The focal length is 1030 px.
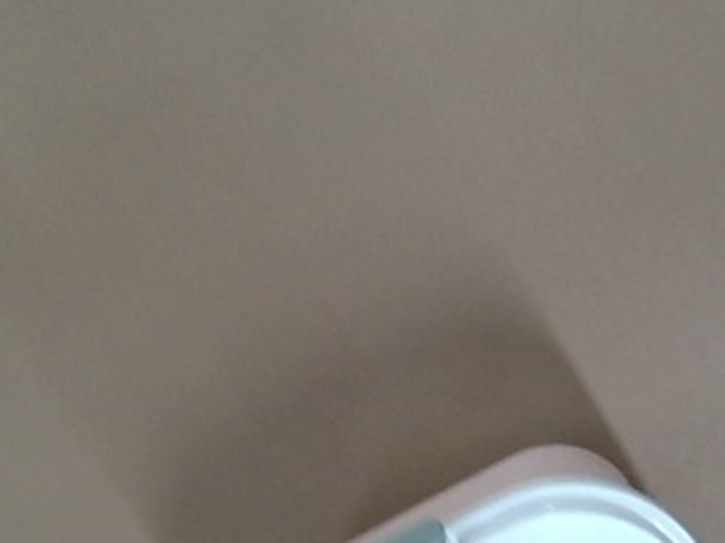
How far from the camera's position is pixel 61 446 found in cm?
59.0

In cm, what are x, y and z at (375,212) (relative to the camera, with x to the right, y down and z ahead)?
(0.8, -3.0, 54.5)

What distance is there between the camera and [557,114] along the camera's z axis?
524mm

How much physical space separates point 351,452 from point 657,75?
10.19 inches

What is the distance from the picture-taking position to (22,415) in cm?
59.1

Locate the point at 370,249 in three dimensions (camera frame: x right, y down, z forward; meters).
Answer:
(0.005, -0.011, 0.548)

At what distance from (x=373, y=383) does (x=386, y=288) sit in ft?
0.17

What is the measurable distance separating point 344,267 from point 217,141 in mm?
92

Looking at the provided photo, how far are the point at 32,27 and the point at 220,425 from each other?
0.23 m

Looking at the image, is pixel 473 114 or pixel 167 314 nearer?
pixel 473 114

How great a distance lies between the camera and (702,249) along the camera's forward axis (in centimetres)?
52.2

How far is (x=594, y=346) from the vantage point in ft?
1.76

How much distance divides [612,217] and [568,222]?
0.02 meters

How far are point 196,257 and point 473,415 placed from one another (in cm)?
17.1

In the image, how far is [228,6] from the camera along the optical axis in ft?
1.78

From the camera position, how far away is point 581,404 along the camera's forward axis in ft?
1.78

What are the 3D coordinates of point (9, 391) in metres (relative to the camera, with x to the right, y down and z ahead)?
(-0.194, 0.068, 0.590)

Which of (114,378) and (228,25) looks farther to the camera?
(114,378)

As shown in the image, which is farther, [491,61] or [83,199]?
[83,199]

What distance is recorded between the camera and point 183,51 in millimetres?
548

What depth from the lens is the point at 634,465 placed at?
544mm
